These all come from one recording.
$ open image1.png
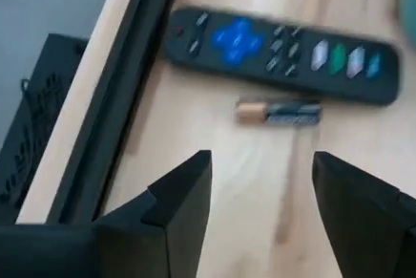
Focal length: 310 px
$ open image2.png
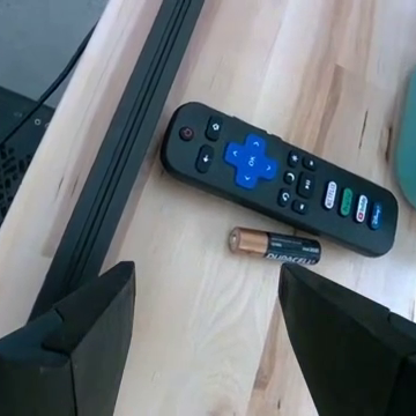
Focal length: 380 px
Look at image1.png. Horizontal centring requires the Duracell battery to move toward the left.
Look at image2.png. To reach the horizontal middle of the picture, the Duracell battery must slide left.
